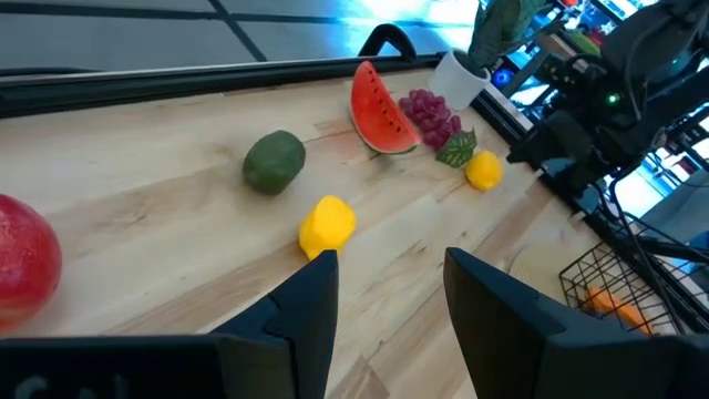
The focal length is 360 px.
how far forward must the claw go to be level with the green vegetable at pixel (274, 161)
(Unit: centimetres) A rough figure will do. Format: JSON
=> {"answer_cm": 23}
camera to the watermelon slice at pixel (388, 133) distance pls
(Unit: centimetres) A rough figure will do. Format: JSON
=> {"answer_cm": 46}
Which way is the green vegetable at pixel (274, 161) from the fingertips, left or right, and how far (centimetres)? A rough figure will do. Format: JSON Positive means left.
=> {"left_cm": 9}
